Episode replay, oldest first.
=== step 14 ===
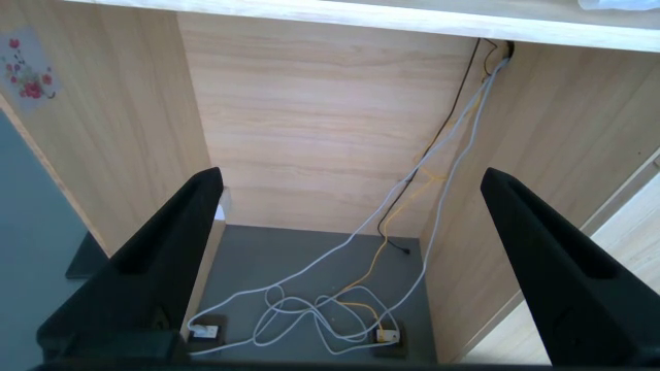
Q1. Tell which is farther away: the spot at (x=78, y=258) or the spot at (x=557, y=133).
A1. The spot at (x=78, y=258)

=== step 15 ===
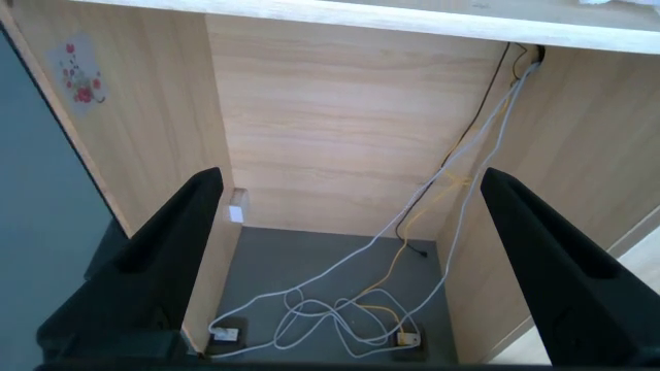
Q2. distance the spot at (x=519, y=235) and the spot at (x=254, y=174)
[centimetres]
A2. 95.5 cm

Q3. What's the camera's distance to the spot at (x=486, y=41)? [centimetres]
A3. 72.4 cm

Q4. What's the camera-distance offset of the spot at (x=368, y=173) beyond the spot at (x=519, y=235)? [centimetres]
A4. 88.5 cm

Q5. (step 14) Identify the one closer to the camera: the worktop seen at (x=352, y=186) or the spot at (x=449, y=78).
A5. The spot at (x=449, y=78)

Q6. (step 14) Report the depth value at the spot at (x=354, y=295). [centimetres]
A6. 105.7 cm

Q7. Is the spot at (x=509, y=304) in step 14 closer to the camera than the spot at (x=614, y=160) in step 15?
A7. Nope

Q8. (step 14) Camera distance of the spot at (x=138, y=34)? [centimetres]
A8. 60.8 cm

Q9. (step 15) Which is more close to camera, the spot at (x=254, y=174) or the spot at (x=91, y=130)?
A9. The spot at (x=91, y=130)

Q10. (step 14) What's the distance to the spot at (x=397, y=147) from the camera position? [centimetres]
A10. 92.9 cm

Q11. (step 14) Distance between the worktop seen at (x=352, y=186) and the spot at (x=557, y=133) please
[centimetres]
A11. 56.8 cm

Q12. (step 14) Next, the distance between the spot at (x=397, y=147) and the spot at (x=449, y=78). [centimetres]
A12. 21.7 cm

